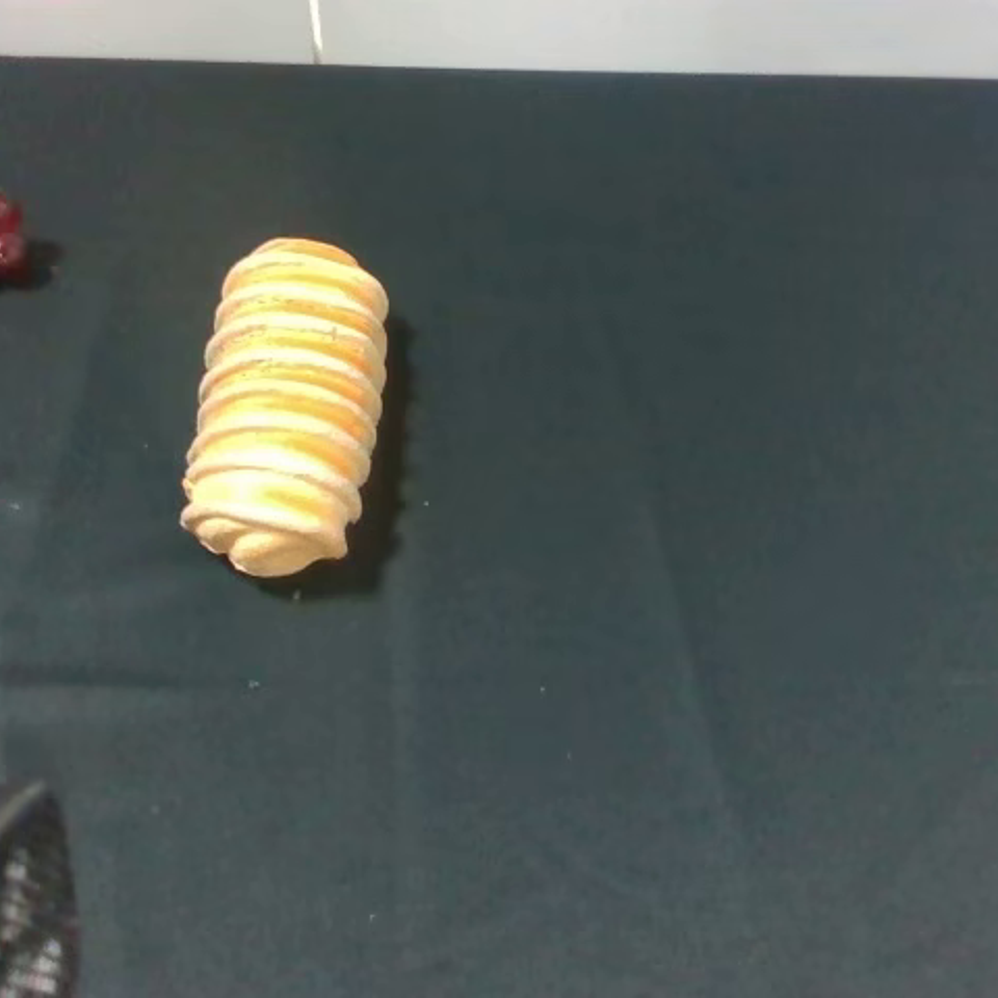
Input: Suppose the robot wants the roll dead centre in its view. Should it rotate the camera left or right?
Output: left
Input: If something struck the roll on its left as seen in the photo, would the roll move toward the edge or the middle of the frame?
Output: the middle
